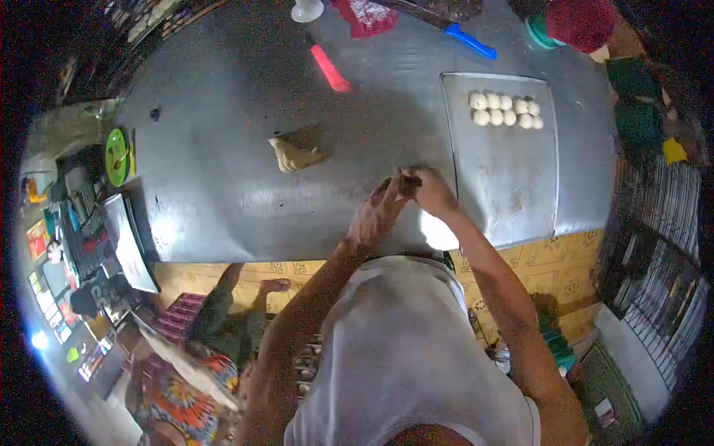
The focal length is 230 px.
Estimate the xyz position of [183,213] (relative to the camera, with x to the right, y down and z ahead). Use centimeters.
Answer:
(-56.6, -3.4, 54.3)

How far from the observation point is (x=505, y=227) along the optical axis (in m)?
0.52

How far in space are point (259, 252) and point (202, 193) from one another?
0.24 m

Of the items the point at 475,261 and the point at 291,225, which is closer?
the point at 475,261

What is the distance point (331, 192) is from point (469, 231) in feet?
0.99

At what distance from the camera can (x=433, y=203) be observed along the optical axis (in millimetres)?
397

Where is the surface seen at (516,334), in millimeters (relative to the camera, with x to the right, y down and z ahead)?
(281, 206, 321)

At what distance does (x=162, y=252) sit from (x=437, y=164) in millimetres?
964

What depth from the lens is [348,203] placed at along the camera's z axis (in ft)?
1.68

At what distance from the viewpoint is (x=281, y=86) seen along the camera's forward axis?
16.50 inches

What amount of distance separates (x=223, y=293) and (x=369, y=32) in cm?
125.5

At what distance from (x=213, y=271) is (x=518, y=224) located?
178.8cm

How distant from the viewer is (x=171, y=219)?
0.55 meters

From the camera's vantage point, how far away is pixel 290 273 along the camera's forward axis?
1.48 metres

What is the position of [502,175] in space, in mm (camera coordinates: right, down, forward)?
(334, -119, 481)

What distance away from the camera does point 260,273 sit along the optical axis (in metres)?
1.57

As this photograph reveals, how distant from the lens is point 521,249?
1387mm

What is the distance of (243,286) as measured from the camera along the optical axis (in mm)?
1568

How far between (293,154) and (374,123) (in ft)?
0.60
